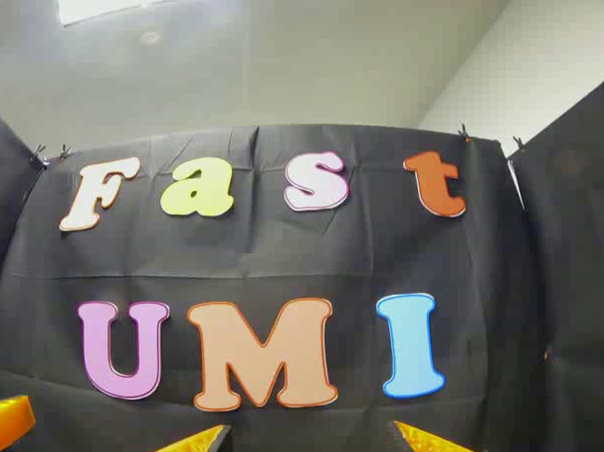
(1) Of pixel (x=422, y=208) and pixel (x=250, y=345), which is a longer way from the camera? Format: JSON
Solution: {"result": "pixel (x=422, y=208)"}
(2) Who's closer to the camera, pixel (x=449, y=256) or pixel (x=390, y=354)? Format: JSON
Solution: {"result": "pixel (x=390, y=354)"}
(3) Say how much deeper pixel (x=228, y=150) sits than pixel (x=33, y=402). (Unit: cm) Format: JSON
Solution: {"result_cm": 51.4}
